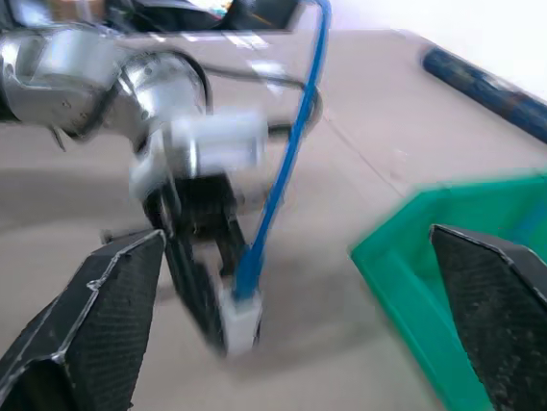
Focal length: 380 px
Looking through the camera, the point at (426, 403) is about 8.8 inches away.
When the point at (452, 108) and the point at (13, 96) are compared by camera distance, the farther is the point at (452, 108).
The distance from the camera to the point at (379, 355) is 9.6 inches.
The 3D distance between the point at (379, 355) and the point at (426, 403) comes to 1.4 inches.
